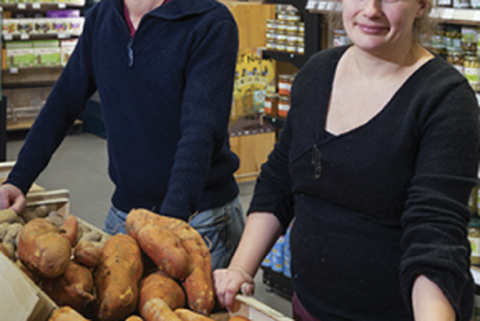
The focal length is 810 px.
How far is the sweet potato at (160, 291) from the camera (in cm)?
171.6
